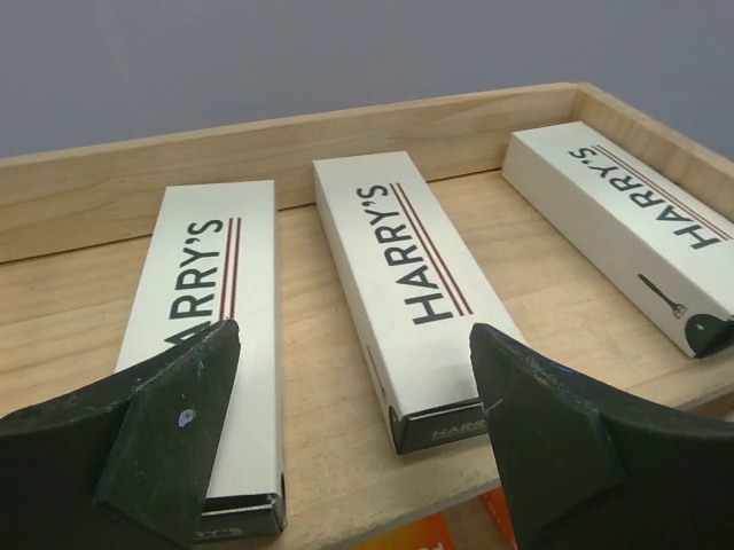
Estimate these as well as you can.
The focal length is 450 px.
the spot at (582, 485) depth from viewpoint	3.0 in
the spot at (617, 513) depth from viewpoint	2.6 in
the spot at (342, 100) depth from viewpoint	17.3 in
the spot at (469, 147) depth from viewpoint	11.7 in
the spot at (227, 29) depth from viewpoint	14.8 in
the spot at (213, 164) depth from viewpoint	9.7 in
